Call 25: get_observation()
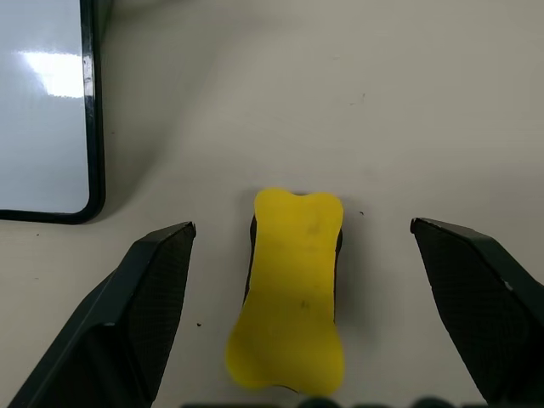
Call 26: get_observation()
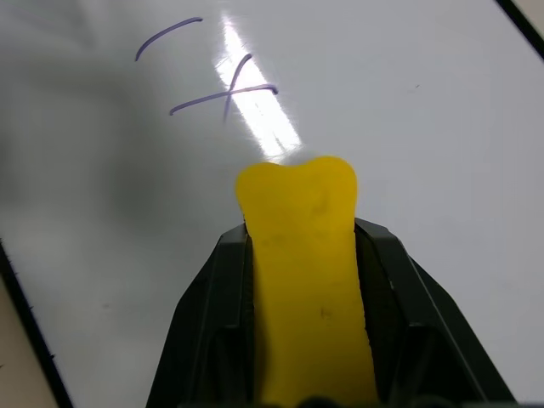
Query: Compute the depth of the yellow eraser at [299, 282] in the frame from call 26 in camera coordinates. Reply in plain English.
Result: The range from the camera to the yellow eraser at [299, 282] in the frame from call 26 is 79 mm.
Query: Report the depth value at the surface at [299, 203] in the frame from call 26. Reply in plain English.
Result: The surface at [299, 203] in the frame from call 26 lies at roughly 87 mm from the camera.
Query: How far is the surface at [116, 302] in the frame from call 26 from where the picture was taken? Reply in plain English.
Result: The surface at [116, 302] in the frame from call 26 appears at a camera distance of 111 mm.
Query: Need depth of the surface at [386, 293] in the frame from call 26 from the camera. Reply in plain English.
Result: Along the camera's viewing axis, the surface at [386, 293] in the frame from call 26 is 68 mm out.
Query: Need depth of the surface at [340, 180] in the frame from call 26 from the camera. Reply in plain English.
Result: The photo places the surface at [340, 180] in the frame from call 26 at a depth of 89 mm.
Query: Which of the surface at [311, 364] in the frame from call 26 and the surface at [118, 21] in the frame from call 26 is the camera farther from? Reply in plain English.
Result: Of the surface at [311, 364] in the frame from call 26 and the surface at [118, 21] in the frame from call 26, the camera is farther from the surface at [118, 21] in the frame from call 26.
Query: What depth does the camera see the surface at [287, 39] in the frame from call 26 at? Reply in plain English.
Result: In camera coordinates, the surface at [287, 39] in the frame from call 26 has a depth of 123 mm.
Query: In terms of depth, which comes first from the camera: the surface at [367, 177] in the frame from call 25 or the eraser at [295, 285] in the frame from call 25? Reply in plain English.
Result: Of the surface at [367, 177] in the frame from call 25 and the eraser at [295, 285] in the frame from call 25, the camera is closer to the eraser at [295, 285] in the frame from call 25.
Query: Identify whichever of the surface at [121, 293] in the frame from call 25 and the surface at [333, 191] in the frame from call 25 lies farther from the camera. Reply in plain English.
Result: Seen from the camera, of the surface at [121, 293] in the frame from call 25 and the surface at [333, 191] in the frame from call 25 the further one is the surface at [333, 191] in the frame from call 25.
